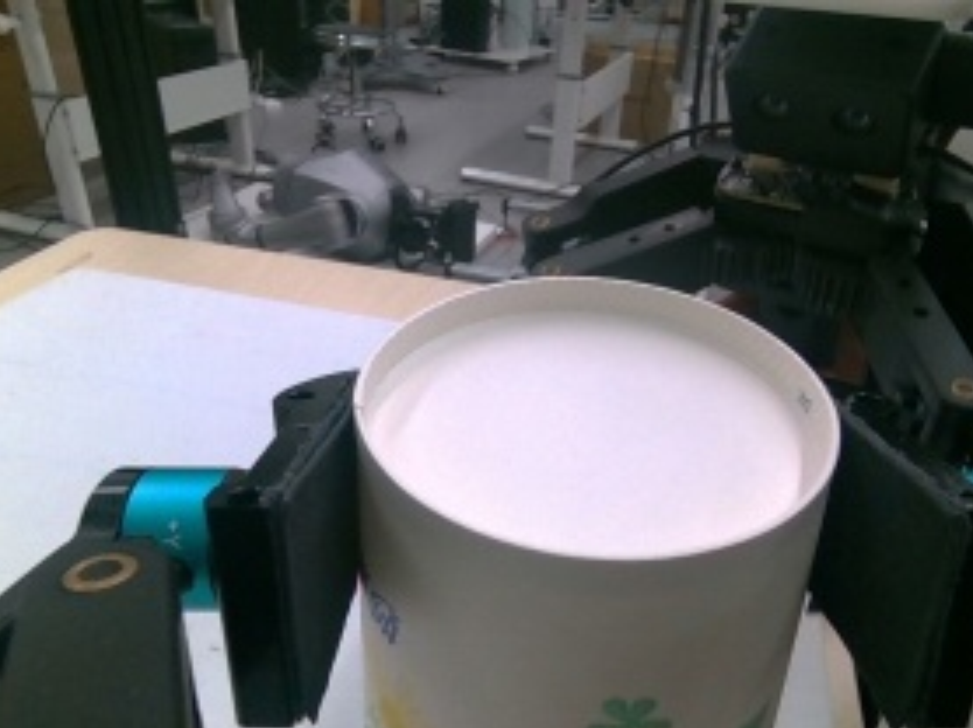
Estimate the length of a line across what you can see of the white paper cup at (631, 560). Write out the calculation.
True span ~ 4.8 cm
Edge pixels: (365, 560), (806, 560)
Span in the image = 806 - 365 = 441 px
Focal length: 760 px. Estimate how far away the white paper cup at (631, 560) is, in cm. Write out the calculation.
Distance = focal length * true span / span in the image = 760 * 4.8 / 441 = 8.3 cm
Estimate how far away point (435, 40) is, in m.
4.236
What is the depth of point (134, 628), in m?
0.061
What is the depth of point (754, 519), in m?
0.078
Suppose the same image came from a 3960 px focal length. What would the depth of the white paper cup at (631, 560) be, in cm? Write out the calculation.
Distance = focal length * true span / span in the image = 3960 * 4.8 / 441 = 43.1 cm
